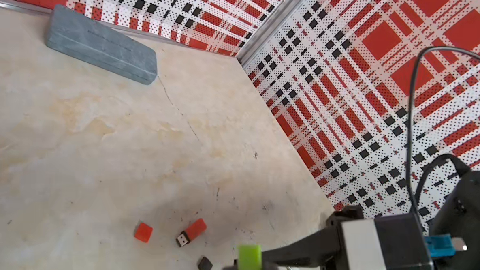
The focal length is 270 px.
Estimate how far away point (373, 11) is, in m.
0.723
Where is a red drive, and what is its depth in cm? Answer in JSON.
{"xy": [196, 228], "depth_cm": 38.3}
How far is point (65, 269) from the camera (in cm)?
26.2
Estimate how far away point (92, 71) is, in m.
0.423
